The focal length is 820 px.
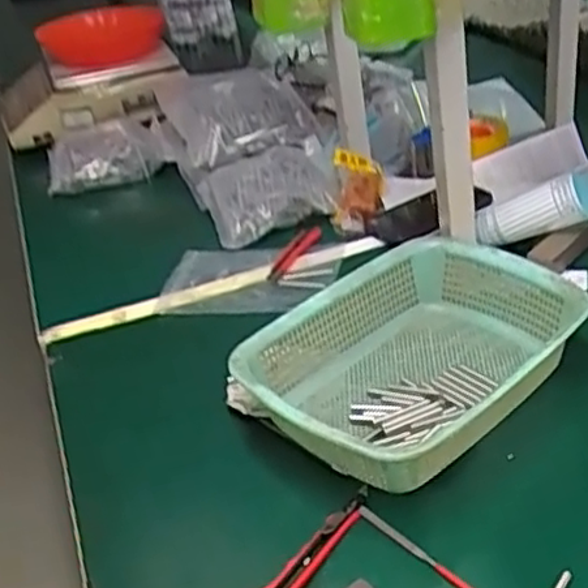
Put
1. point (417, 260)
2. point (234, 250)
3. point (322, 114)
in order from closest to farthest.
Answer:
1. point (417, 260)
2. point (234, 250)
3. point (322, 114)

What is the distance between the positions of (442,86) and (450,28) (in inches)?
2.25

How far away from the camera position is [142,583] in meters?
0.647

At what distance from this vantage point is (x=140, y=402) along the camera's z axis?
0.851m

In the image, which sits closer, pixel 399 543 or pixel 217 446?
pixel 399 543

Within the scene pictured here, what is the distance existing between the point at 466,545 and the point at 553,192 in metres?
0.470

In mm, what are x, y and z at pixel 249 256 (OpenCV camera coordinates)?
(-53, -45, 1091)

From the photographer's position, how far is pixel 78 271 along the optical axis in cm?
152.8

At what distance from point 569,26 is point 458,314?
582 mm

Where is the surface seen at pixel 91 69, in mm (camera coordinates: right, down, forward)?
(-353, -391, 1636)

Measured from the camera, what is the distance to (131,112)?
1.584 m

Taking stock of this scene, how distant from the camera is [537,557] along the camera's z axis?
583mm

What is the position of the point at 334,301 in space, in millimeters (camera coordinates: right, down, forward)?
(41, 9, 814)

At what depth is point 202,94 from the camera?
1.321m

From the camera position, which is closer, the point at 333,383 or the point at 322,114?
the point at 333,383

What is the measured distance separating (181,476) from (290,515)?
5.35 inches

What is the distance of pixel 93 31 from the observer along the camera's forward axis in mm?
1679

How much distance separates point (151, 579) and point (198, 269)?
0.495 meters

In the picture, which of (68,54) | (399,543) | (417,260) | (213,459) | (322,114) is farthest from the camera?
(68,54)

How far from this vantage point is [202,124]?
4.214 feet

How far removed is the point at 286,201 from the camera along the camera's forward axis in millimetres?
1111

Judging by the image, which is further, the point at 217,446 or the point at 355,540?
the point at 217,446

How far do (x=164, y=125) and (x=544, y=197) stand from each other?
794mm
